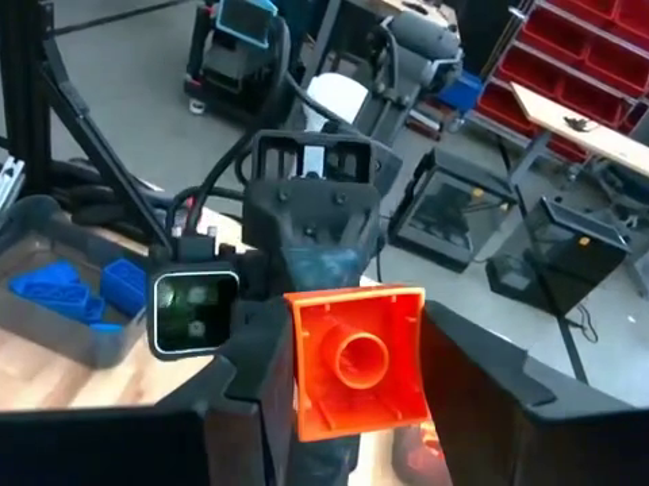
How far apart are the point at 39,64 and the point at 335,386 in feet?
1.605

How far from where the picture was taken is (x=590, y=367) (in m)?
2.268

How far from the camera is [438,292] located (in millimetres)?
2274

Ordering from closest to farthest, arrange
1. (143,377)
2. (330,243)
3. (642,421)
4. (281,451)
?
(642,421), (281,451), (330,243), (143,377)

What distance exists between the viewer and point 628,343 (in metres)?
2.576

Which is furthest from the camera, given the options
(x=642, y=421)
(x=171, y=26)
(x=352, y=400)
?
(x=171, y=26)

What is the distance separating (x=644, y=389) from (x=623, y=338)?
363 mm

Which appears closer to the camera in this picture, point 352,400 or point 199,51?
point 352,400

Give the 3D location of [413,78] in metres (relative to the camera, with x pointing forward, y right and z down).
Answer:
(0.373, 0.075, -0.139)

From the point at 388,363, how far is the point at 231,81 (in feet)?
9.211

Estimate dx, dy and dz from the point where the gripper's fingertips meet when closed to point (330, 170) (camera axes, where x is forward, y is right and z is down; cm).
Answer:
(10.4, -0.6, -5.4)

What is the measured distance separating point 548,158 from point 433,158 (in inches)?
80.56

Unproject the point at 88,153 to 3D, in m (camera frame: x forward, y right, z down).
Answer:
(0.486, -0.266, -0.101)

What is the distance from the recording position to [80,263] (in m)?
0.556

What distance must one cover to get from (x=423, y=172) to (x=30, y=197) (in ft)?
6.552

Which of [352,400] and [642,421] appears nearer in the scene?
[642,421]

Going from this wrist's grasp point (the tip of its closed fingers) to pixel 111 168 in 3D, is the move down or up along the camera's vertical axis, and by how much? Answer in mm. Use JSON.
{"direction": "up", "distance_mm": 105}

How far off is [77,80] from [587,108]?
375.4 centimetres

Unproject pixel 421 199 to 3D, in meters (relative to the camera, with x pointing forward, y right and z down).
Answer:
(2.278, 0.499, -0.227)

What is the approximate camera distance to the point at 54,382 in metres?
0.444

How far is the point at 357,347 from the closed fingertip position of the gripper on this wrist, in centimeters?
0.8

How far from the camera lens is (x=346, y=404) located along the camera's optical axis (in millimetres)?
100

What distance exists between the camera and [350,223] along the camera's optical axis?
0.625 ft

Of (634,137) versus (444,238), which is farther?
(634,137)

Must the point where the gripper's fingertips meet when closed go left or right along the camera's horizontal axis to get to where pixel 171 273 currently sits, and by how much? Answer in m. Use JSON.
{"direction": "left", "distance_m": 0.086}

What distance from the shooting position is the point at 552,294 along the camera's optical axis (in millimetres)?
2471

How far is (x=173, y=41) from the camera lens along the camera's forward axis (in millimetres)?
3361
